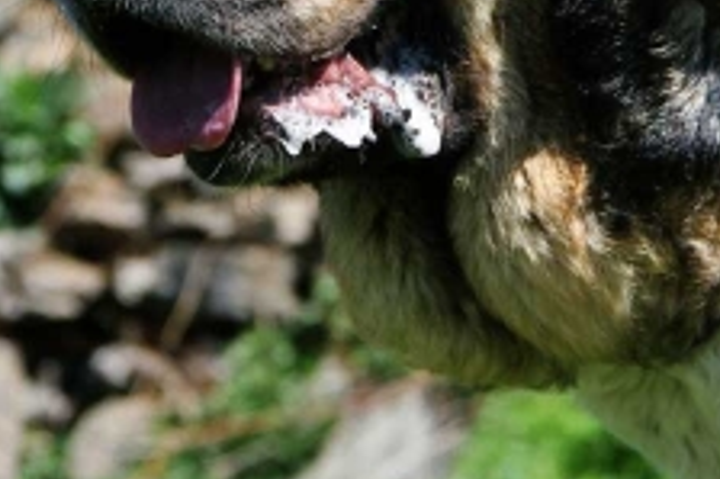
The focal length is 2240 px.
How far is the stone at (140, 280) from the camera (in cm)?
688.7
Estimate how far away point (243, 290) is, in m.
6.86
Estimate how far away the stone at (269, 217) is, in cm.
682.8
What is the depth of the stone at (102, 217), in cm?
687.5
